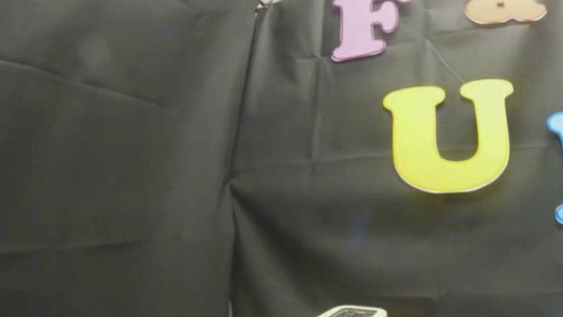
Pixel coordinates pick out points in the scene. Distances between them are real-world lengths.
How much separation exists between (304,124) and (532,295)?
0.821m

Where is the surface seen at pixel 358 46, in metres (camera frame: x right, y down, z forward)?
(0.233, -0.431, 1.035)

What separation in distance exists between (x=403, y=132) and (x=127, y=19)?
36.00 inches

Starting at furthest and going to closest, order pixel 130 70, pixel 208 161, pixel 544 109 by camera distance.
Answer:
pixel 208 161, pixel 130 70, pixel 544 109

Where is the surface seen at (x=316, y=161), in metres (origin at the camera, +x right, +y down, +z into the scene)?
(0.100, 0.010, 0.964)

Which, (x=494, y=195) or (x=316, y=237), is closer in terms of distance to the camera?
(x=494, y=195)

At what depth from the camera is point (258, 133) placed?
1.086m

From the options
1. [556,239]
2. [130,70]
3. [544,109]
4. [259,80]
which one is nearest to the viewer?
[556,239]

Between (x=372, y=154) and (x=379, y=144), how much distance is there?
3.5 centimetres

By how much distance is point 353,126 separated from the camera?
934 millimetres

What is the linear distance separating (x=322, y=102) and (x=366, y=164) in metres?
0.289

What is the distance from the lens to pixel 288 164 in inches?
39.14

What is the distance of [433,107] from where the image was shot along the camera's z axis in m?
0.813

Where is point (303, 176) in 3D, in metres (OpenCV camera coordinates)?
(0.064, 0.058, 0.958)

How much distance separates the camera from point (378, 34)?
1006mm

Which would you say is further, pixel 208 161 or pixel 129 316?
pixel 208 161

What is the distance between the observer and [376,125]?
2.930 feet

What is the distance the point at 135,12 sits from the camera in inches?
34.89

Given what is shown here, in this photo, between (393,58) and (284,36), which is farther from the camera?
(284,36)

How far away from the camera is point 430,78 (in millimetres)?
854

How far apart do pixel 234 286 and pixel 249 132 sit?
0.561 m

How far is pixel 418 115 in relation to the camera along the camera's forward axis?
0.830 metres

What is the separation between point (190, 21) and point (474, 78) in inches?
37.28
